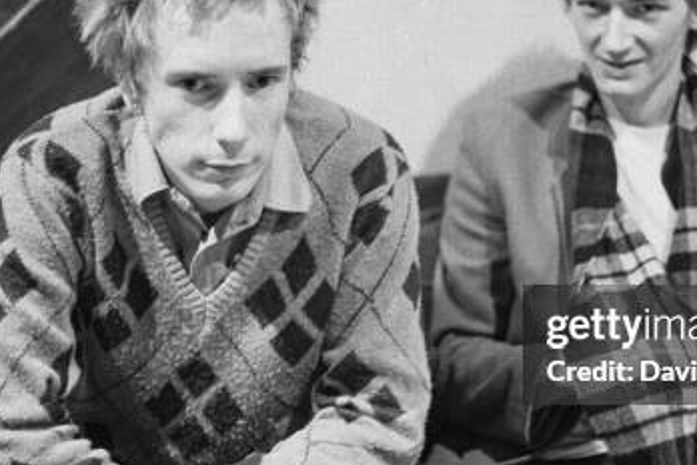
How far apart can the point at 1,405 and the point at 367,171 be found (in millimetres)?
440

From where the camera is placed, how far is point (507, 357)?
1530 millimetres

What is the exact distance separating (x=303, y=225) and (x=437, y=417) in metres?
0.36

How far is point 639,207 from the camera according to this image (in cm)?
153

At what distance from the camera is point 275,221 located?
137 cm

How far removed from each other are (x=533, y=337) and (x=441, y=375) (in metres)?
0.16

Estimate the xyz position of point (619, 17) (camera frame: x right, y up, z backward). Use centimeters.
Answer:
(30, 24, -146)

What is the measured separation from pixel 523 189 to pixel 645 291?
0.21 m

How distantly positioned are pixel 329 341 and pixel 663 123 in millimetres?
492

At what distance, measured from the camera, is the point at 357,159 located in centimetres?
141

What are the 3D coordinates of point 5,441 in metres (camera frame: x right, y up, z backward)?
(-0.33, -0.20, -1.29)

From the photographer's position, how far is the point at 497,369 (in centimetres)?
153

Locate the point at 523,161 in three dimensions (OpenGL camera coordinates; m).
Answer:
(0.21, 0.09, -1.60)

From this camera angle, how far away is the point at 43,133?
1.36 metres

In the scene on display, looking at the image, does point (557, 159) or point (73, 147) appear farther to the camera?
point (557, 159)

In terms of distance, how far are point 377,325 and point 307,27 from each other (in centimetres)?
32

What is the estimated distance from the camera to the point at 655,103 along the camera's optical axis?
1.55 m

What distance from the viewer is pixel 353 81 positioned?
1.55 metres

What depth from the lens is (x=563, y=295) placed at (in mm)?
1503

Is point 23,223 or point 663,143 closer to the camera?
point 23,223
